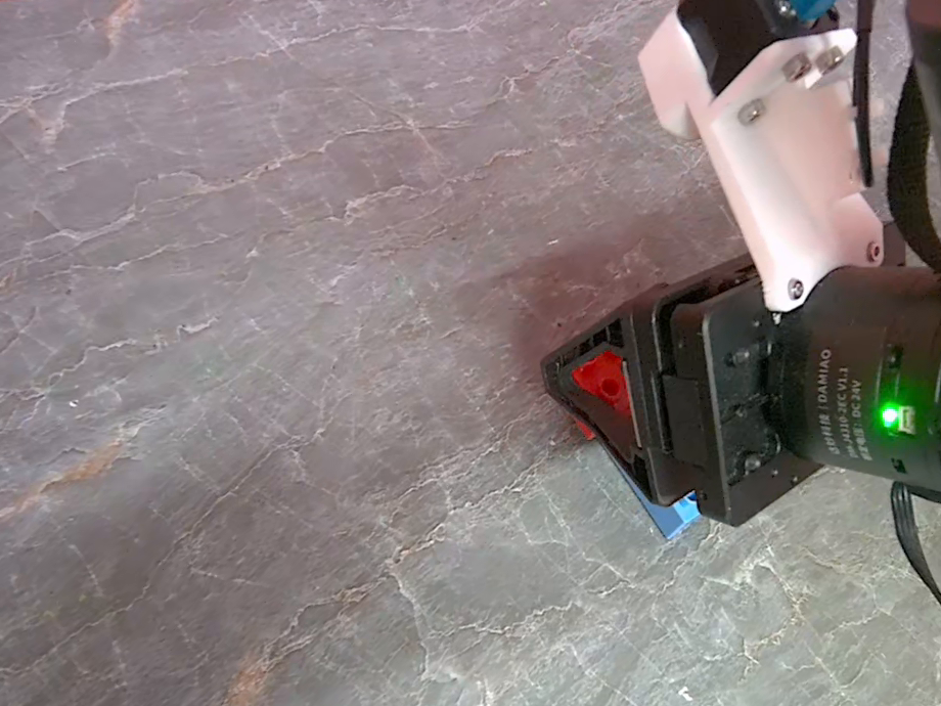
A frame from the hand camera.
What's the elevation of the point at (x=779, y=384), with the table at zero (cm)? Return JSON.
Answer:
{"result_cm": 11.0}
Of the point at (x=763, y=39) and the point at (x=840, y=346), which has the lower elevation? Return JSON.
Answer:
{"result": "point at (x=840, y=346)"}
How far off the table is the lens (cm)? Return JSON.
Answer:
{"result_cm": 26.6}
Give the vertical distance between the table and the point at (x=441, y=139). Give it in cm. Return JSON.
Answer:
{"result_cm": 0.0}
